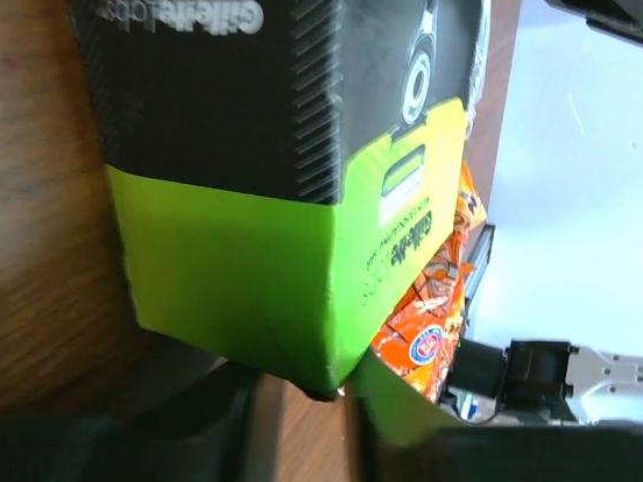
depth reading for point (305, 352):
8.8 centimeters
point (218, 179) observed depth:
7.9 centimeters
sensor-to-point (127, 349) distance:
11.1 centimeters
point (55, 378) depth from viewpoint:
9.5 centimeters
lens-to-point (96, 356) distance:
10.4 centimeters
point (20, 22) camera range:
7.7 centimeters
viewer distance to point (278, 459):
20.1 centimeters
